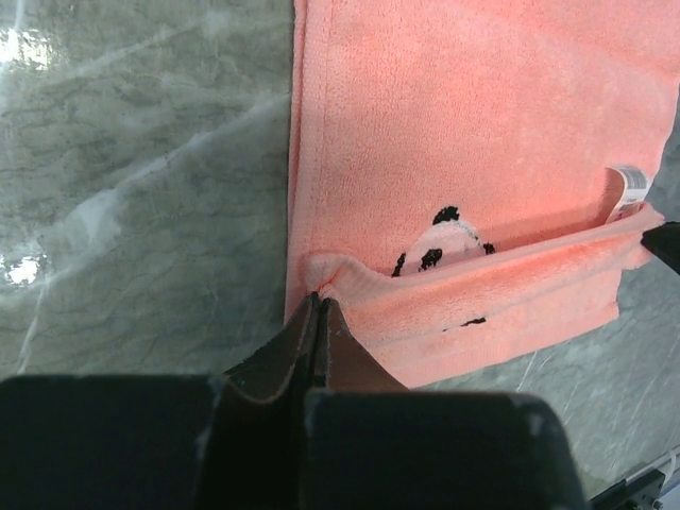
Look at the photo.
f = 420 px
**Question:** Which one is farther, camera-wise: the point at (257,58) or the point at (82,54)?
A) the point at (257,58) B) the point at (82,54)
**Answer:** A)

**Question:** Report the depth value at the point at (453,360).
A) 17 in B) 9 in
**Answer:** B)

**Question:** Distance of the point at (79,258) from the lens? Give it in inches.
**Answer:** 5 in

**Question:** Identify the one closer to the camera: the point at (555,344) or the point at (228,112).
A) the point at (555,344) B) the point at (228,112)
**Answer:** B)

